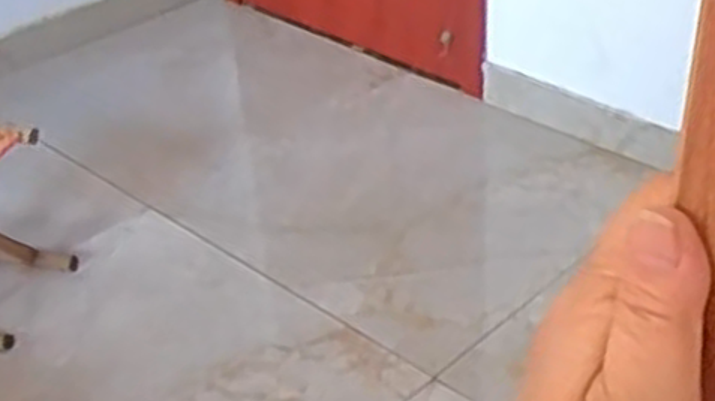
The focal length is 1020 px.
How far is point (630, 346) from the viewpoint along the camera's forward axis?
0.23 meters

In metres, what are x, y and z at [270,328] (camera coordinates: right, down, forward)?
(-0.144, 0.217, 1.713)

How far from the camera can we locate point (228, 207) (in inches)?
79.01

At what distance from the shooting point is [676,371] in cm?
22.5

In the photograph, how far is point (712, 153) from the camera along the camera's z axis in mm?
213

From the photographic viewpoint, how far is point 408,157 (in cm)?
204.6

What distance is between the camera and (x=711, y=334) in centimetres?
23.3

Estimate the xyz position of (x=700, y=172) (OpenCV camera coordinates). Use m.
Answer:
(0.075, -0.006, 0.217)

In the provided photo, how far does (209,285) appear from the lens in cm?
177.4

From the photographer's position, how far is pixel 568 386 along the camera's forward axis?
0.775ft

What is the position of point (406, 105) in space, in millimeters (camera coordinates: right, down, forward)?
(112, -207, 2238)

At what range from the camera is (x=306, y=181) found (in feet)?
6.55
